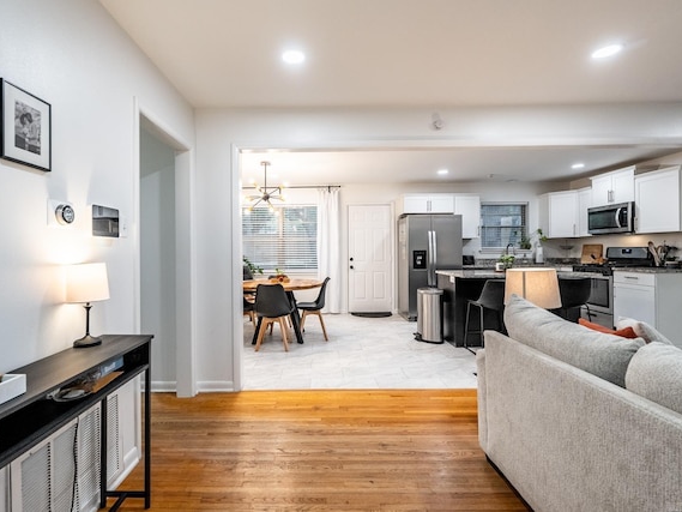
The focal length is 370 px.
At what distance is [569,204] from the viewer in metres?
6.35

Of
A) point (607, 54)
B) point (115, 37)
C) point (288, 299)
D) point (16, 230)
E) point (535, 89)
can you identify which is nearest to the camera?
point (16, 230)

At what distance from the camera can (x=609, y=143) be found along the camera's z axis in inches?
130

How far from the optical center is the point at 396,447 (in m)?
2.30

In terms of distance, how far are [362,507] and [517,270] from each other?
2.02 m

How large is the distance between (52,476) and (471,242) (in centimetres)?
672

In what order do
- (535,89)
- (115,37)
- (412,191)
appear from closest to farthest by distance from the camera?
1. (115,37)
2. (535,89)
3. (412,191)

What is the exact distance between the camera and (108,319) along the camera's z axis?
6.22ft

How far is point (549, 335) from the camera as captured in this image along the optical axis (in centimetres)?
168

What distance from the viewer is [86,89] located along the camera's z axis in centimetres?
175

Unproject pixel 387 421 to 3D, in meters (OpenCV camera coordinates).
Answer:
(0.33, 1.19, 2.65)

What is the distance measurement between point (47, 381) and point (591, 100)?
4113 mm

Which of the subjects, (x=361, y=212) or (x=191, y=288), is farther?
(x=361, y=212)

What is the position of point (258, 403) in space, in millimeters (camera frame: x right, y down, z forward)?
(-673, 1196, 2968)

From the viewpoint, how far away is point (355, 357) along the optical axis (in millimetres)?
4170

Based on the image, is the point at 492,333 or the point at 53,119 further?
the point at 492,333

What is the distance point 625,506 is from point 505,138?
289 centimetres

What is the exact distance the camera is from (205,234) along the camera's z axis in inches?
126

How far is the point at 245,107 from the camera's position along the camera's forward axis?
321 cm

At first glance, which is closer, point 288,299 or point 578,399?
point 578,399

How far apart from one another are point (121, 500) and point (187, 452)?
0.51 m

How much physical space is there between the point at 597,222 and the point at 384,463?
5.38 metres

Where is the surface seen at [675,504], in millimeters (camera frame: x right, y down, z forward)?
(855, 635, 967)
